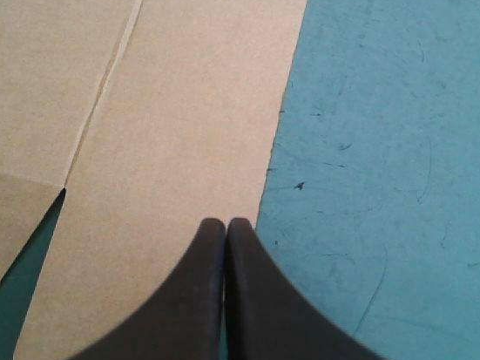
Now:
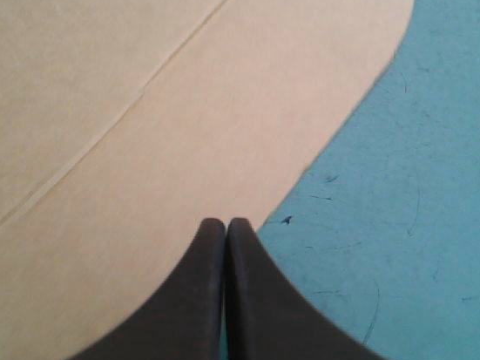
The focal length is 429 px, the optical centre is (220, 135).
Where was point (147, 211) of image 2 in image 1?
[164, 174]
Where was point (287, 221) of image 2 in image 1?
[299, 187]
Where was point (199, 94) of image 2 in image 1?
[215, 61]
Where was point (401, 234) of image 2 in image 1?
[411, 202]
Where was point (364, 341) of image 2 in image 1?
[370, 303]
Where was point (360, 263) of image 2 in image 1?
[370, 228]
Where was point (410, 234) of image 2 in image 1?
[420, 201]
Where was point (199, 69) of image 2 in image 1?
[216, 35]
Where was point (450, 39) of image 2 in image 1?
[470, 9]
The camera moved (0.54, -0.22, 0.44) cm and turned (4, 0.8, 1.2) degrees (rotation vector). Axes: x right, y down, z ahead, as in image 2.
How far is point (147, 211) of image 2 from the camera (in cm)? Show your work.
Same point in image 1: (164, 174)
Lens distortion: small
Corrected for the turn = (164, 174) rotated by (-4, -0.8, -1.2) degrees = (159, 206)
Disparity in x = 159 − 147 = 12 px
Pixels from centre = 159 − 220 = -61 px
Depth = (focal length × move right − pixels from centre × move ahead) ÷ disparity = (429 × 0.54 − (-61) × 0.44) ÷ 12 = (231.66 − (-26.84)) ÷ 12 = 258.5 ÷ 12 = 21.5 cm
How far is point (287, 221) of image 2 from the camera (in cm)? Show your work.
Same point in image 1: (299, 187)
Lens distortion: small
Corrected for the turn = (299, 187) rotated by (-4, -0.8, -1.2) degrees = (295, 216)
Disparity in x = 295 − 287 = 8 px, too small to triangulate
Estimated depth ≈ 22.5 cm
